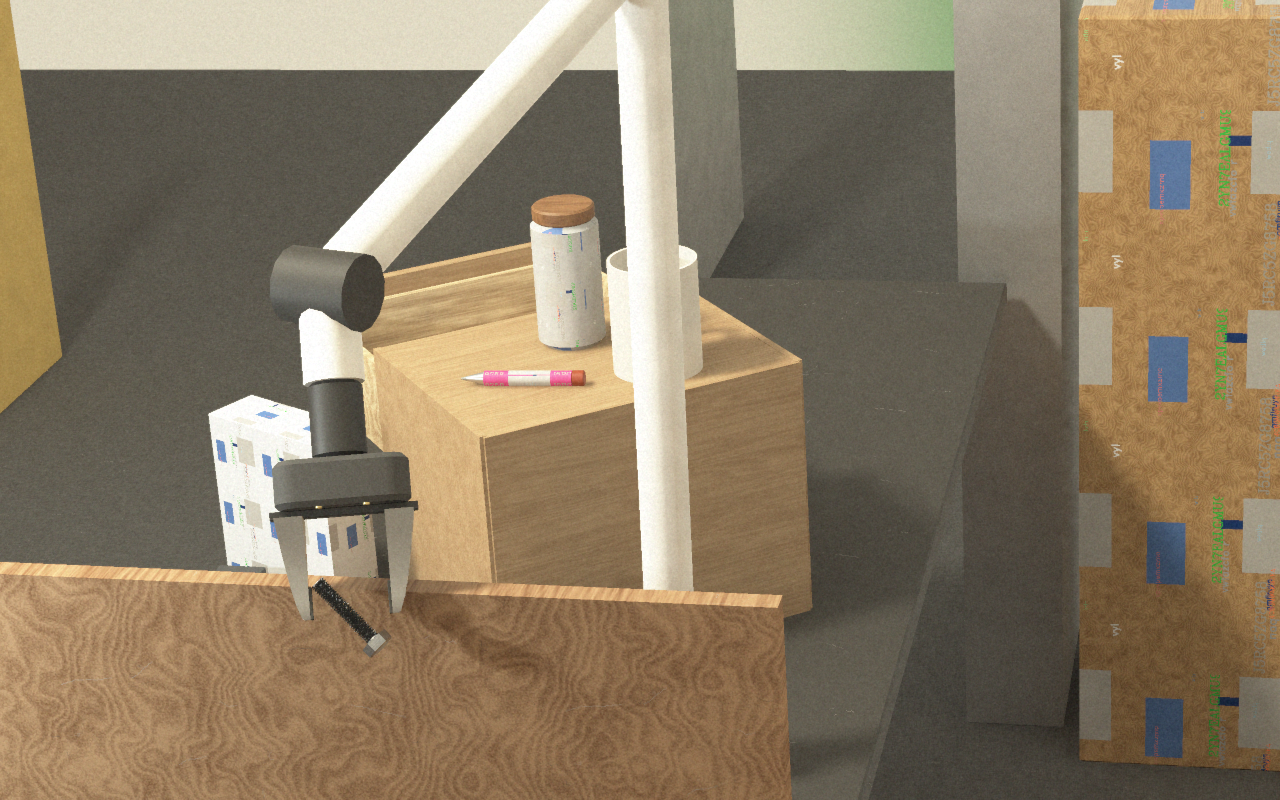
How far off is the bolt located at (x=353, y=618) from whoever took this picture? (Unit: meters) Close to 2.02 m.
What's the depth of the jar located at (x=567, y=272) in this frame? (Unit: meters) It's roughly 2.75 m from the lens.
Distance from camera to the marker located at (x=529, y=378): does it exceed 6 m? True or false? False
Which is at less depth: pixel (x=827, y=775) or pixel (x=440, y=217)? That's pixel (x=827, y=775).
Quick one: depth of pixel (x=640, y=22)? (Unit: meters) Estimated at 2.28 m.
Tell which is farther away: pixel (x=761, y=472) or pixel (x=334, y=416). Pixel (x=761, y=472) lies farther out.
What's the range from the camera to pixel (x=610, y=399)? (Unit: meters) Roughly 2.66 m.
